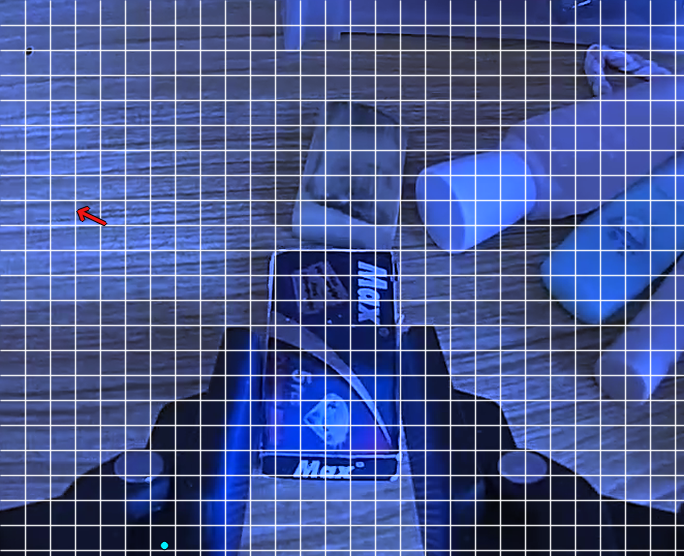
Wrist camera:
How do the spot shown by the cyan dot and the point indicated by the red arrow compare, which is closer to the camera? the spot shown by the cyan dot
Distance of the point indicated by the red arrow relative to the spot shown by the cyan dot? ~4.0 inches
